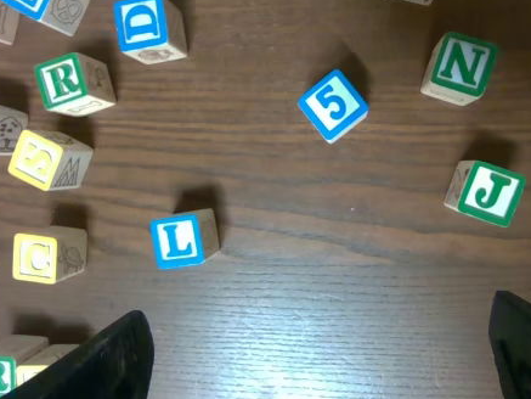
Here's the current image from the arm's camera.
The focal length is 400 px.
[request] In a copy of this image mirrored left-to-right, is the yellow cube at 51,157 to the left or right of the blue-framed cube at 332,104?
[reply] Right
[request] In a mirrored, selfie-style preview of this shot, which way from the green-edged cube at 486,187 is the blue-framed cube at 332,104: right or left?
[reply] Right
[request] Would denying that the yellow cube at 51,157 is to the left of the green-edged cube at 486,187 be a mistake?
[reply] Yes
